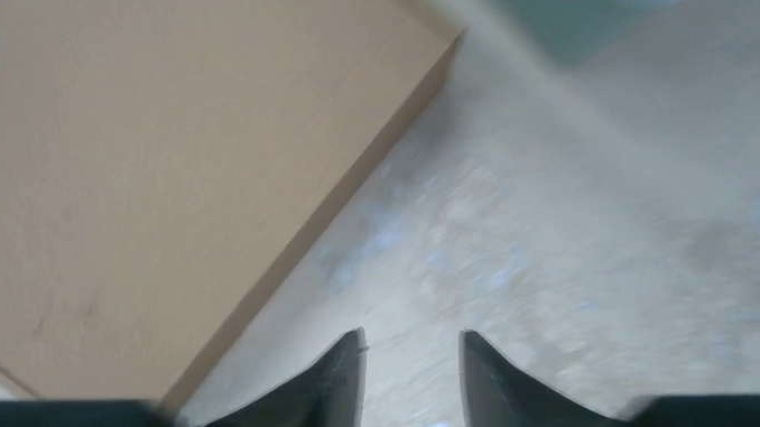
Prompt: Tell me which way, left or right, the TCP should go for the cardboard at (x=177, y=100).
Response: left

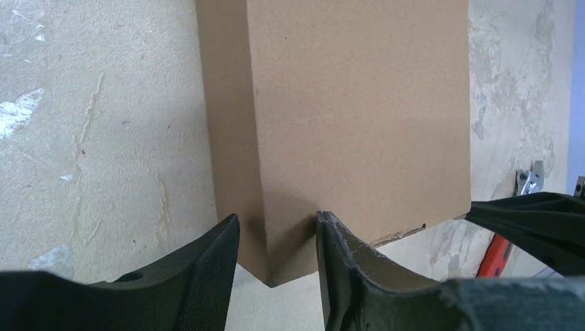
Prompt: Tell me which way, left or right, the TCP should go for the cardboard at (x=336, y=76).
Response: right

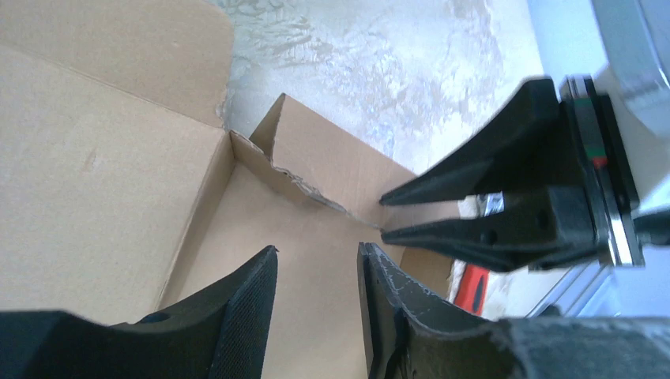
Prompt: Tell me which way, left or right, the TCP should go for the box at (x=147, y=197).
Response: left

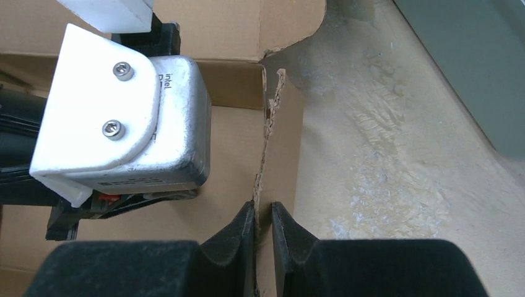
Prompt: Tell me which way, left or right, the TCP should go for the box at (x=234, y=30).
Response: left

